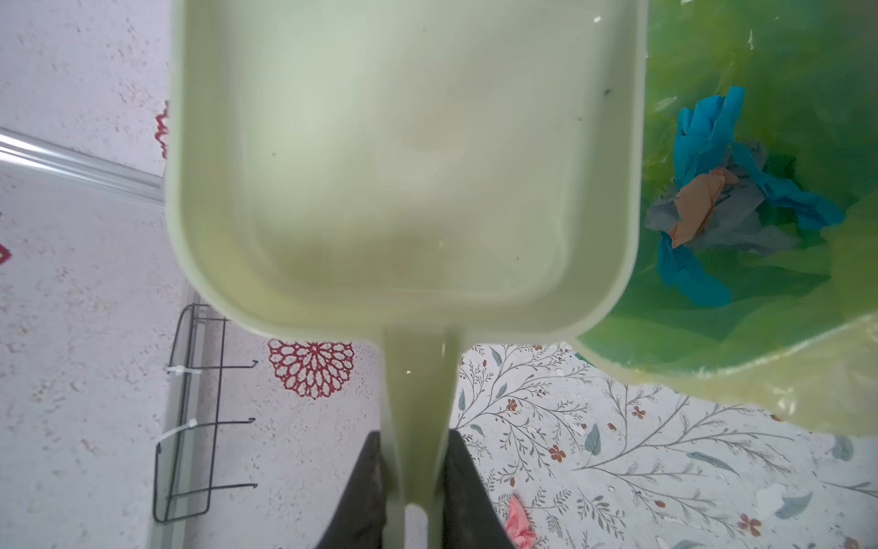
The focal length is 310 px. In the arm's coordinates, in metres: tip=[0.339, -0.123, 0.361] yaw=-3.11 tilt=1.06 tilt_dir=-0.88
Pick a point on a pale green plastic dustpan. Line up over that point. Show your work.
Pale green plastic dustpan: at (404, 163)
Where the gripper would land: (658, 392)
Gap right in the image ≈ 0.017 m (as if seen from straight overhead; perspective puts the point's pixel left of the landing spot)
Gap up in the image ≈ 0.080 m
Image right, in the arm's axes = (cos(yaw), sin(yaw)) = (cos(-3.11), sin(-3.11)) = (-1.000, -0.032)
Image up, in the arm's axes = (-sin(yaw), cos(yaw)) = (0.032, -1.000)
Move = gap right * image right + gap up * image up = 0.017 * (-1.000, -0.032) + 0.080 * (0.032, -1.000) = (-0.014, -0.081) m
Goal = tip + move = (0.339, -0.123) + (-0.014, -0.081) = (0.325, -0.204) m
Distance to move = sqrt((-0.014)^2 + (-0.081)^2) = 0.082 m
Already lined up (within 0.02 m)? 0.082 >= 0.02, so no
